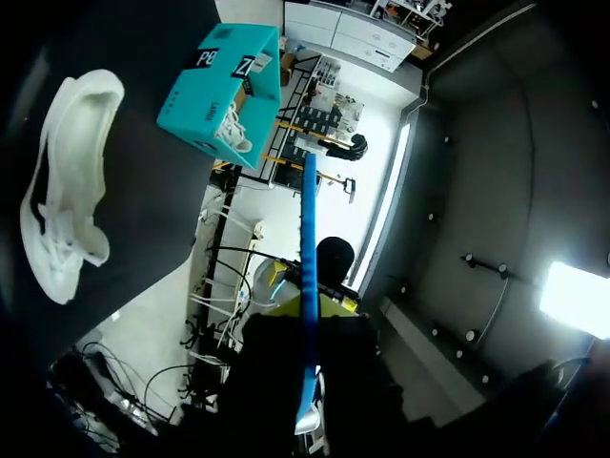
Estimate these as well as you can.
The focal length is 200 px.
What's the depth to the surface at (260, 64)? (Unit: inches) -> I'd say 16.4 inches.
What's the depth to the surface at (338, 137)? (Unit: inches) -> I'd say 122.5 inches.
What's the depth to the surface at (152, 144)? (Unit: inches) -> I'd say 11.4 inches.
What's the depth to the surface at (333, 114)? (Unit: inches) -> I'd say 106.4 inches.
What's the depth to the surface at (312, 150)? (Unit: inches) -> I'd say 111.6 inches.
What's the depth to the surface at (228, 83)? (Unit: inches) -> I'd say 10.8 inches.
